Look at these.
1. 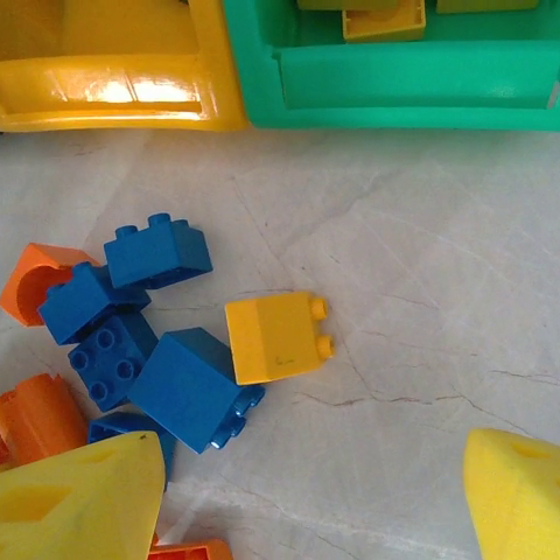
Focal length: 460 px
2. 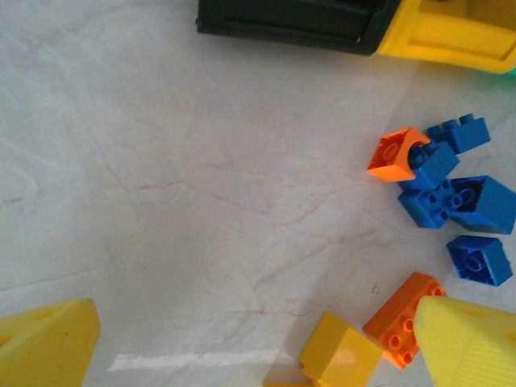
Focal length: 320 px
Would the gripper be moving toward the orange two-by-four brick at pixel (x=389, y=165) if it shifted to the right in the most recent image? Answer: Yes
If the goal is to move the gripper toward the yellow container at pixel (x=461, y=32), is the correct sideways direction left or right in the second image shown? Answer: Right
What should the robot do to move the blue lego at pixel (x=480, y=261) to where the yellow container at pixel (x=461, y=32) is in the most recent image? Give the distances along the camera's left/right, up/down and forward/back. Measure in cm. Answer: Left: 2.9 cm; up: 16.1 cm; back: 2.2 cm
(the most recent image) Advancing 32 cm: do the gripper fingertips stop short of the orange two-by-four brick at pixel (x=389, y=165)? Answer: No
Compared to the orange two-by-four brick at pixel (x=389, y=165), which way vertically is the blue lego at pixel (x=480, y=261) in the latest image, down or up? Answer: Down
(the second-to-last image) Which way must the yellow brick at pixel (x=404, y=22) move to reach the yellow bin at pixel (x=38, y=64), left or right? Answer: Left
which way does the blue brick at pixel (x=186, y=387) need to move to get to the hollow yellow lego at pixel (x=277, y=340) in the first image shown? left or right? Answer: Right
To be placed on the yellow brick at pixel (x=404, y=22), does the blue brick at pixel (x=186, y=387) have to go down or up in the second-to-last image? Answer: Up
